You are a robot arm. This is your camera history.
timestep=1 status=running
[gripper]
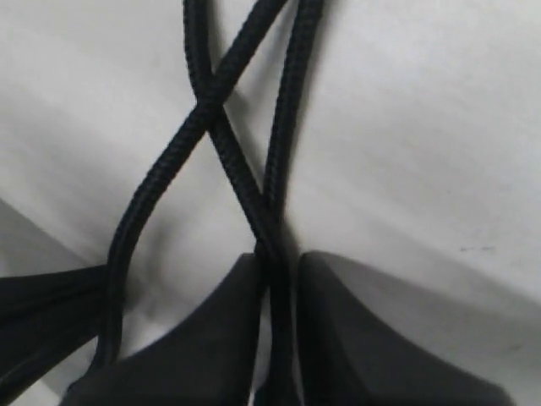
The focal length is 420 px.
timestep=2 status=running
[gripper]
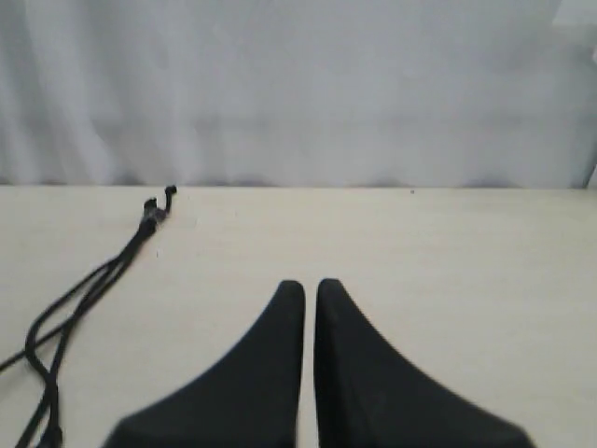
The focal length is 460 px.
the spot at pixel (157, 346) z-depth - 17.3in
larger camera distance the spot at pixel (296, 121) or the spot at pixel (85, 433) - the spot at pixel (296, 121)
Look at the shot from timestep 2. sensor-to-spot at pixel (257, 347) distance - 3.2in
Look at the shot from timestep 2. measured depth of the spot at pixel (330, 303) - 4.0in
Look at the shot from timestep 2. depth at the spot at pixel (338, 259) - 22.1in
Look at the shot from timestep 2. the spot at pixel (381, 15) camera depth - 23.8in
